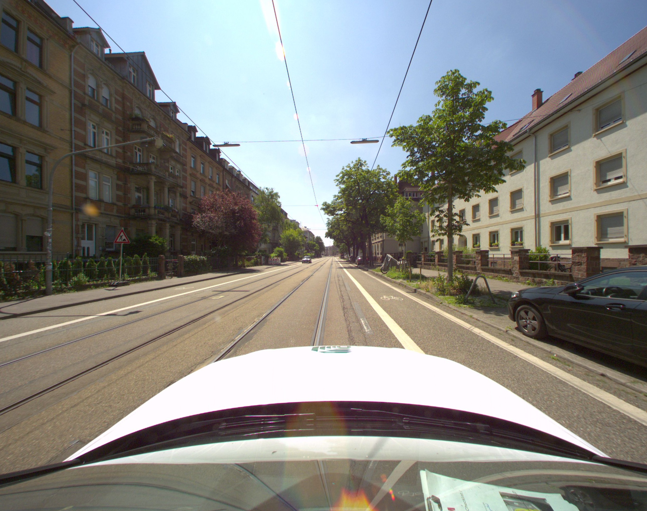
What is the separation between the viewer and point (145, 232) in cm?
2221

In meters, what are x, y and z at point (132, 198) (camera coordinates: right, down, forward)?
(-16.64, -4.62, 20.60)

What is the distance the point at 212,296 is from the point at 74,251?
14.3m

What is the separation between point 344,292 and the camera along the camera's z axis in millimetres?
9997

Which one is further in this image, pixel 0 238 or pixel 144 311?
pixel 0 238

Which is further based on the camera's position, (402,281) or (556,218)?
(556,218)

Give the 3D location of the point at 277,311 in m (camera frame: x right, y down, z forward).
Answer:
(-1.42, 1.57, 6.77)

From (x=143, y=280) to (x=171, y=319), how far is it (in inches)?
437

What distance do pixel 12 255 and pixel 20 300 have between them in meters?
7.91

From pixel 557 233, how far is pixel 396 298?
651 inches

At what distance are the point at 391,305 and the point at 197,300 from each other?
21.4ft

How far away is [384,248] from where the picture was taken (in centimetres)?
4115

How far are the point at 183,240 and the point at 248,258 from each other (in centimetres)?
912

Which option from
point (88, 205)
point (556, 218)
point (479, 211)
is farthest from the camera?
point (479, 211)

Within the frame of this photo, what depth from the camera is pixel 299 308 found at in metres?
7.02

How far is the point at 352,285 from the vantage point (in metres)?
12.5

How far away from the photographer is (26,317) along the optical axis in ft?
21.5

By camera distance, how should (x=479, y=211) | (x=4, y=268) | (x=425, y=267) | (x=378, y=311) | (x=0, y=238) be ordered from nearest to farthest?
1. (x=378, y=311)
2. (x=4, y=268)
3. (x=0, y=238)
4. (x=425, y=267)
5. (x=479, y=211)

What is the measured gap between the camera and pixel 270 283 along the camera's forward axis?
44.0 feet

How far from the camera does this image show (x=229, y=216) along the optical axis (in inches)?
1062

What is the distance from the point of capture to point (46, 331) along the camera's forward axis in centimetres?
500

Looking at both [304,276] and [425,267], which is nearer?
[304,276]

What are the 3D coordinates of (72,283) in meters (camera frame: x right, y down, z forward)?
(-11.21, 1.26, 10.59)
